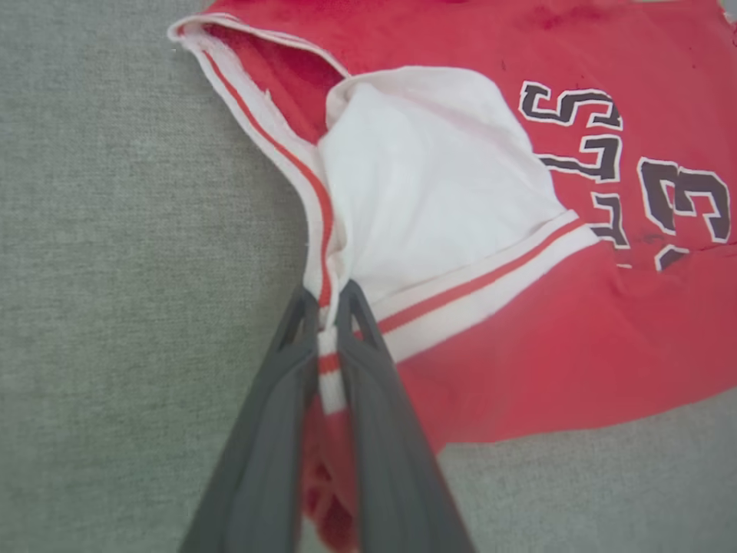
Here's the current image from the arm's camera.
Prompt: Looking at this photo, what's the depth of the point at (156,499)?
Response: About 118 millimetres.

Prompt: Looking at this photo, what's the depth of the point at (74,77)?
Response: About 133 millimetres.

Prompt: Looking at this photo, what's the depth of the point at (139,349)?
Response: About 123 millimetres.

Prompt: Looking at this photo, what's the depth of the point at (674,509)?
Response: About 193 millimetres.

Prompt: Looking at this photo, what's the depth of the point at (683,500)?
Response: About 196 millimetres.

